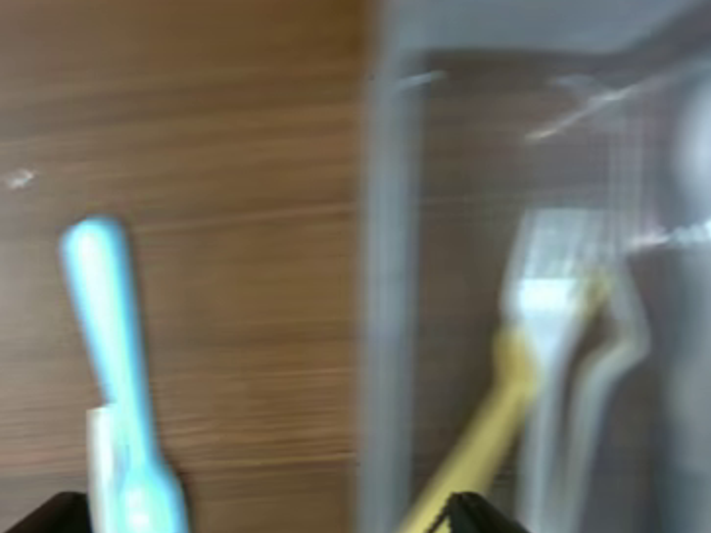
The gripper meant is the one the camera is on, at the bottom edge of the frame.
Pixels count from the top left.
As far as I can tell, the blue handle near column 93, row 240 is 0.264 m from the camera.
The blue handle lies to the gripper's left.
